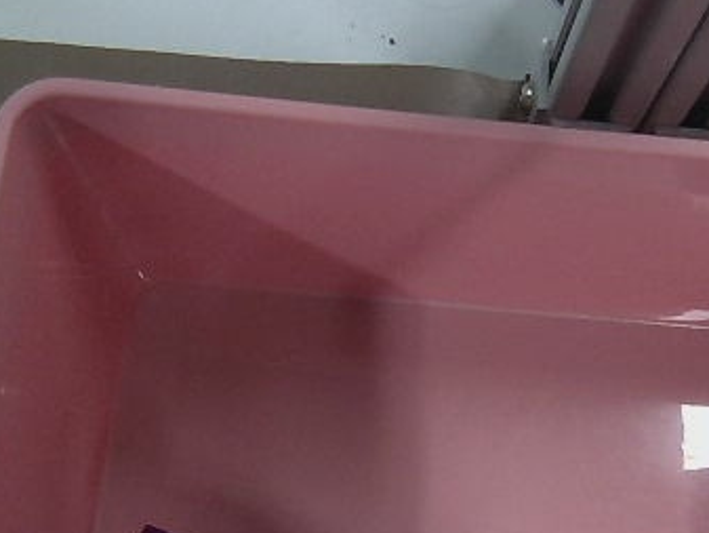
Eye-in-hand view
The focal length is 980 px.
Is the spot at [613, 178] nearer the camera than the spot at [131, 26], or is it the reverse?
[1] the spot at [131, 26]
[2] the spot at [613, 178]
[2] the spot at [613, 178]
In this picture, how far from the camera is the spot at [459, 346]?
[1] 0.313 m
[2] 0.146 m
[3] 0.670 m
[1] 0.313 m
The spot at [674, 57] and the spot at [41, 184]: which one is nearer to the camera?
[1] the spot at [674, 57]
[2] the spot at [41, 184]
[2] the spot at [41, 184]
